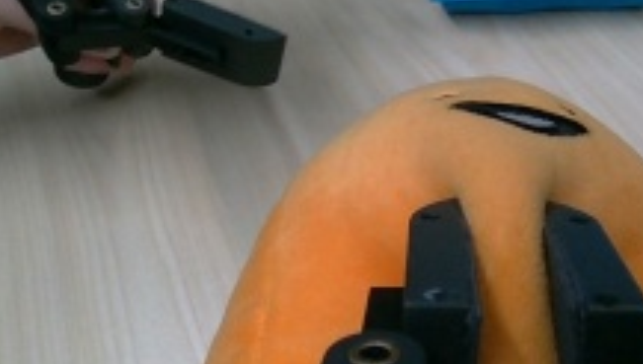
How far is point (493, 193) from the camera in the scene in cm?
10.5

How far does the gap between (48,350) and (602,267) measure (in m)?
0.230

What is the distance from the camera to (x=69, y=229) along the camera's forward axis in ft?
0.965

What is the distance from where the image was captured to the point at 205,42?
0.739 ft

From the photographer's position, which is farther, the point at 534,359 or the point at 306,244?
the point at 306,244

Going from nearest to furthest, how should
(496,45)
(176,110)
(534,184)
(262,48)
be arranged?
(534,184) < (262,48) < (496,45) < (176,110)

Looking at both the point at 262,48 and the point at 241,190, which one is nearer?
the point at 262,48

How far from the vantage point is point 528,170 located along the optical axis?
112 mm

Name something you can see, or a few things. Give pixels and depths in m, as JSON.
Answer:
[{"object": "orange plush toy", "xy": [505, 217], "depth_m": 0.098}]

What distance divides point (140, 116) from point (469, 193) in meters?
0.250

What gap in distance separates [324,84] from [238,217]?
3.19 inches

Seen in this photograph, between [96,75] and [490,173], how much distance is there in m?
0.259

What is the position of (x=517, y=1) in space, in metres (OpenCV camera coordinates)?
(0.091, -0.085, 0.293)

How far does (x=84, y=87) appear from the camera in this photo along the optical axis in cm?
33.5

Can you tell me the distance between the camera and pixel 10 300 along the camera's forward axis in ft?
0.909

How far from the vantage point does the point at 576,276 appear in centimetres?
7.7

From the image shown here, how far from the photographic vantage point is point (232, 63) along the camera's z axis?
22.8cm

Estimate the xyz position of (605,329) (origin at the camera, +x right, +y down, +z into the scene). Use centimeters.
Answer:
(3.3, 1.7, 6.9)
